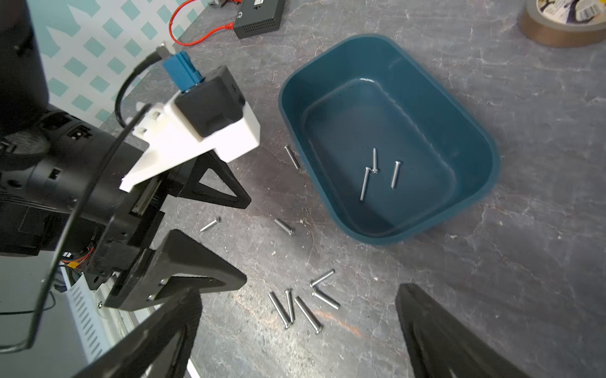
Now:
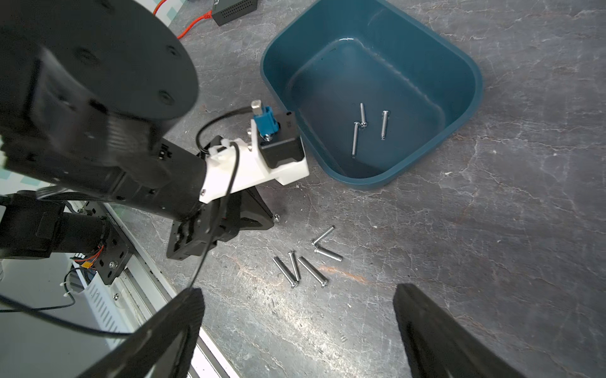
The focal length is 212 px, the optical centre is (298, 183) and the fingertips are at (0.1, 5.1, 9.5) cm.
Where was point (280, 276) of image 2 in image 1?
[274, 313]
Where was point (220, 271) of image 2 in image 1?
[213, 296]
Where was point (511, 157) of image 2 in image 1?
[517, 232]
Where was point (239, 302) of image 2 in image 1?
[229, 333]
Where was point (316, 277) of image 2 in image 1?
[311, 321]
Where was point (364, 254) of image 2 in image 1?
[362, 305]
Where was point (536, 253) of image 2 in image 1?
[532, 335]
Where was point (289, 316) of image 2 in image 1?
[279, 357]
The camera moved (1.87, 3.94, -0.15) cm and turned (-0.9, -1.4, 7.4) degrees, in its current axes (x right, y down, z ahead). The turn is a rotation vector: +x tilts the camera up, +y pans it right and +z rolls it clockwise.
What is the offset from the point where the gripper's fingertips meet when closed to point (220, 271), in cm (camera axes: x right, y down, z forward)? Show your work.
In image 1: (213, 296)
Lens distortion: small
Corrected for the turn = (213, 296) rotated by (0.9, 1.4, -7.4) degrees = (234, 300)
Parallax in y = 300 - 271 = 29 px
Pixels from centre = 300 - 183 = 117 px
Depth = (focal length * move down - pixels from centre * move ahead) / parallax = (212 * 3.94 - 117 * (-0.15)) / 29 = (835.28 - (-17.55)) / 29 = 852.83 / 29 = 29.4 cm
Right of the camera: about -10.8 cm
Down from the camera: about 11.4 cm
From the fingertips = (right, down, depth) - fingertips = (-10.8, 11.4, 29.4) - (0.1, 5.1, 9.5) = (-10.9, 6.3, 19.9) cm
Would the fingertips close on that exact spot? no
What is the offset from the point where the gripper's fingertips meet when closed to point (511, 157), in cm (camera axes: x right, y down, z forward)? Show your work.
In image 1: (517, 232)
Lens distortion: small, but non-square pixels can throw off triangulation
Depth: about 21.8 cm
Right of the camera: about 22.0 cm
Down from the camera: about -2.5 cm
From the fingertips = (right, down, depth) - fingertips = (22.0, -2.5, 21.8) - (0.1, 5.1, 9.5) = (21.9, -7.6, 12.3) cm
Would the fingertips close on that exact spot? no
